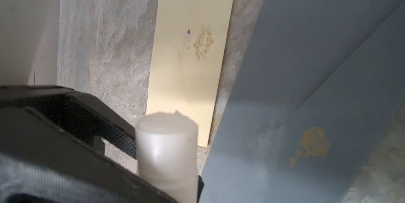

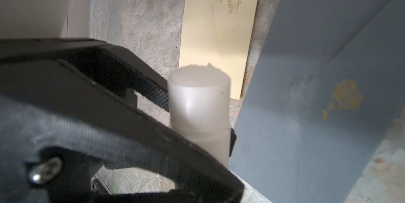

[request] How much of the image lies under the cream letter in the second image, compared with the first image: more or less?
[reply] more
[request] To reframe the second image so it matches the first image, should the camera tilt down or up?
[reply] up
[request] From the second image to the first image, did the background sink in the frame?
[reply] yes
